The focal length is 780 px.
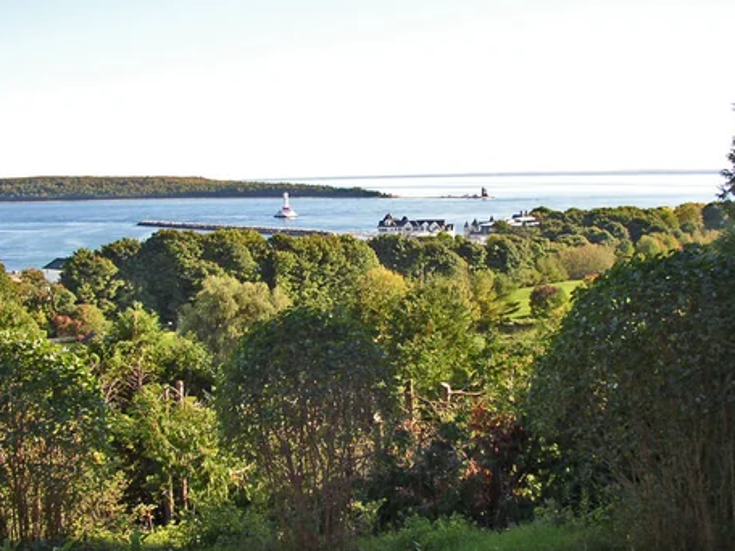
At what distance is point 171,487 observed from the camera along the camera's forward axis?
8.77 m

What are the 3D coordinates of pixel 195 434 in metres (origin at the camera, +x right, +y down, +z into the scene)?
(-1.96, 1.82, 8.82)

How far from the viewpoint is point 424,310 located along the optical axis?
16.1m

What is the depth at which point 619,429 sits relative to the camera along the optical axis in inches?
187

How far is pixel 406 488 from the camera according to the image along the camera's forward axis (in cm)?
760

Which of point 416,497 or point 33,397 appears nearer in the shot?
point 33,397

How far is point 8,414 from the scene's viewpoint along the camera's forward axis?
18.4 ft

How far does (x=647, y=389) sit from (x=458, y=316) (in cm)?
1115

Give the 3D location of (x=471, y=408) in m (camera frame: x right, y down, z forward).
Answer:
(1.17, 1.50, 8.69)

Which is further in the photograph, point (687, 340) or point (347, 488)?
point (347, 488)

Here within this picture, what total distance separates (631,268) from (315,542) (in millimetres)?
2995

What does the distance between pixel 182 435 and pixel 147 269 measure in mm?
37424

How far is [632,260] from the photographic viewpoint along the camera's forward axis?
5.17m

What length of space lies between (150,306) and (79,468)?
39.5m

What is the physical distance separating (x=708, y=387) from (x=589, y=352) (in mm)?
702

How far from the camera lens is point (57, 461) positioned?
5794mm

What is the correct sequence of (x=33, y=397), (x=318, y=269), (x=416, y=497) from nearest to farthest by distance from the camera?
(x=33, y=397) < (x=416, y=497) < (x=318, y=269)

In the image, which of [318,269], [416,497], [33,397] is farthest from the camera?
[318,269]

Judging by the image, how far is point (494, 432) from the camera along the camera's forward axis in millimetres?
7876

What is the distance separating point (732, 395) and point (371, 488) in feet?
12.6

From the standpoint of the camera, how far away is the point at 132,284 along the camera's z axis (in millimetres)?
44256

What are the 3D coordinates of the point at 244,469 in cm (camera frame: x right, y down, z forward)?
(-123, 195, 772)

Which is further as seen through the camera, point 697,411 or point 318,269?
point 318,269
